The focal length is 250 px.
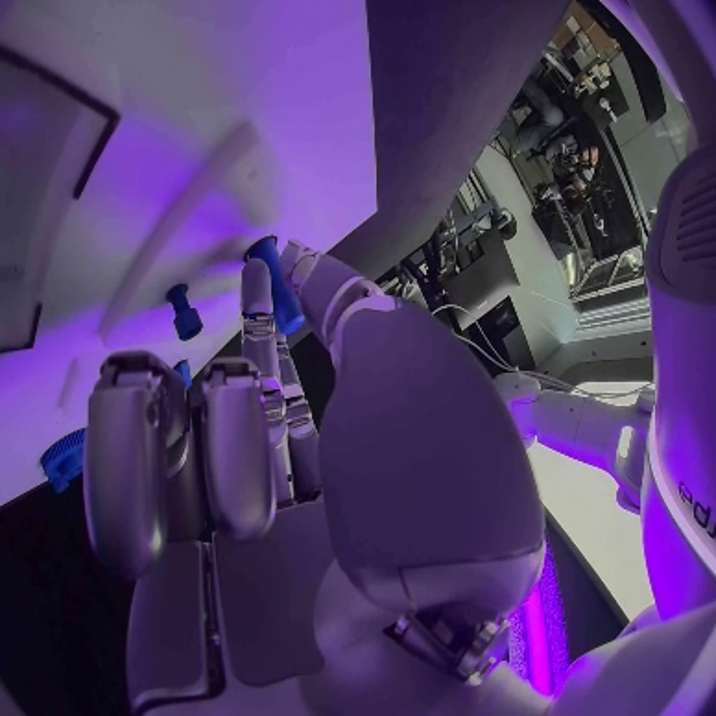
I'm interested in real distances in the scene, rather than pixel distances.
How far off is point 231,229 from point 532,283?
2977 millimetres

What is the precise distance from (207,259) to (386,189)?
6.16 inches

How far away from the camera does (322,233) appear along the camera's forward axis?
0.591 feet

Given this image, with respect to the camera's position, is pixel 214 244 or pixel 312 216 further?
pixel 312 216

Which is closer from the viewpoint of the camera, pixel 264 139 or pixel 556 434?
pixel 264 139

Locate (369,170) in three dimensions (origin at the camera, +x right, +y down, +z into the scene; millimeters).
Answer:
(10, -101, 150)

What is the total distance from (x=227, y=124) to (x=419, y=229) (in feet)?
1.396

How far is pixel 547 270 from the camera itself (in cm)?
219.6

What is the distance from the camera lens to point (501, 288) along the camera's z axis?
4.190 feet

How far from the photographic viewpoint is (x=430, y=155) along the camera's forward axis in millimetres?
189

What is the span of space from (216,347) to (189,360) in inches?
1.36

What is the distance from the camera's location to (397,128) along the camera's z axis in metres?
0.127

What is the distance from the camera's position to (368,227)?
0.813 ft

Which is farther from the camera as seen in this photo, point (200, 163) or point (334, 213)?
point (334, 213)

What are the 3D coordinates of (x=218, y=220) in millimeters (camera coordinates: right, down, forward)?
(-58, -47, 88)

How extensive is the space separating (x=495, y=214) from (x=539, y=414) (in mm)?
1167

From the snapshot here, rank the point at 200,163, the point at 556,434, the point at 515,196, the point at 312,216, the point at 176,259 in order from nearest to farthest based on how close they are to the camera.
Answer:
the point at 200,163 < the point at 176,259 < the point at 312,216 < the point at 556,434 < the point at 515,196

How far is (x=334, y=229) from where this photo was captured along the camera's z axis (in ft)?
0.634

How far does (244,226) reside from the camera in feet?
0.341

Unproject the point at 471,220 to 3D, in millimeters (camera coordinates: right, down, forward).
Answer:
(636, -602, 1218)

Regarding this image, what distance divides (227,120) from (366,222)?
0.603ft

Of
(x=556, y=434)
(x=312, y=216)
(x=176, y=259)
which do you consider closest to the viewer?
(x=176, y=259)

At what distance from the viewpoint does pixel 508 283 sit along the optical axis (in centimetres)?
125.4
